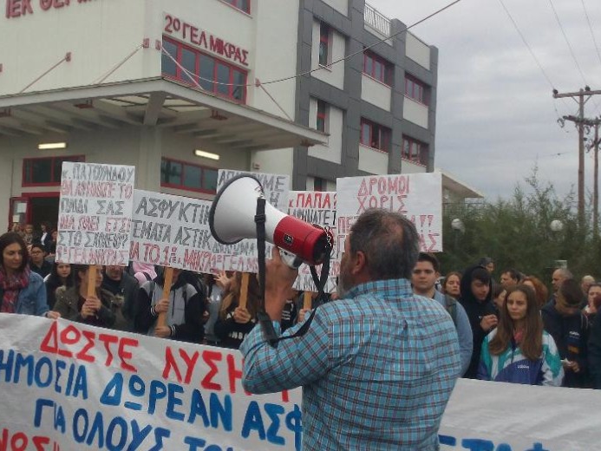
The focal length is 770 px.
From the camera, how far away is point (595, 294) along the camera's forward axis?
779cm

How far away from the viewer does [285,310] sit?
6.79 m

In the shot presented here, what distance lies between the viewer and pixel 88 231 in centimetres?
643

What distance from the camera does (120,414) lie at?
457 centimetres

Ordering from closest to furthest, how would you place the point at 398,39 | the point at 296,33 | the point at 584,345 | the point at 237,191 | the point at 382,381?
the point at 382,381 → the point at 237,191 → the point at 584,345 → the point at 296,33 → the point at 398,39

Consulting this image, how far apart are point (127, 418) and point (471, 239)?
2248 cm

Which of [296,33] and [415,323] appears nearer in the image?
[415,323]

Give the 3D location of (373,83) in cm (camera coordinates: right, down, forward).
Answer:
(262, -514, 2804)

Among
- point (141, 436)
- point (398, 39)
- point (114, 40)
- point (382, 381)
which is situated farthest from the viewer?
point (398, 39)

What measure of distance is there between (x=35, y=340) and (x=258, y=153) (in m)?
17.2

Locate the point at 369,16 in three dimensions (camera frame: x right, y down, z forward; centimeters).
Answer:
(246, -754, 2794)

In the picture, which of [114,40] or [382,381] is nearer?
[382,381]

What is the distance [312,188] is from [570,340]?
1828cm

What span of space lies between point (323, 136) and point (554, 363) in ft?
51.6

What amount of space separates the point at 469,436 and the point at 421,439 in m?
1.99

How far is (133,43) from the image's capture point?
17.5 metres

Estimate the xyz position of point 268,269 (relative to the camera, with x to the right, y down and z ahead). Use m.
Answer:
(-0.10, 0.13, 2.31)

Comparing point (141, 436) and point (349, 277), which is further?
point (141, 436)

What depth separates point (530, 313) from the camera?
506 centimetres

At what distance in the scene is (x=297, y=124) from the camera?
19.1 m

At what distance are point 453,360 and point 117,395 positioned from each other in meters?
2.84

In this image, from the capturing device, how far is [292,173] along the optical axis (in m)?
23.2

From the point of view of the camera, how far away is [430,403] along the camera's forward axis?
2.26 m
